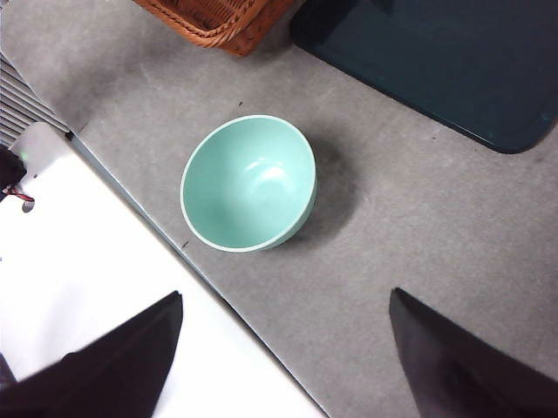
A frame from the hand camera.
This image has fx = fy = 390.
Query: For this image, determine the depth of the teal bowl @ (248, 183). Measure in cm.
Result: 37.8
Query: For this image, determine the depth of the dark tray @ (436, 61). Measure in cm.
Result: 35.3
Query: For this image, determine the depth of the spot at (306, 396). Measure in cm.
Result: 30.8
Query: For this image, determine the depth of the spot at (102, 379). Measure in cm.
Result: 7.9
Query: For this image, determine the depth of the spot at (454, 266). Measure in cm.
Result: 30.1
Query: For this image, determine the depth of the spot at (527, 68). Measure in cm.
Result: 32.5
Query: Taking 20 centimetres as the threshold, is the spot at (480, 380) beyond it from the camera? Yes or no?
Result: no
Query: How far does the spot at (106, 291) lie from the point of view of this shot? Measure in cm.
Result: 39.8
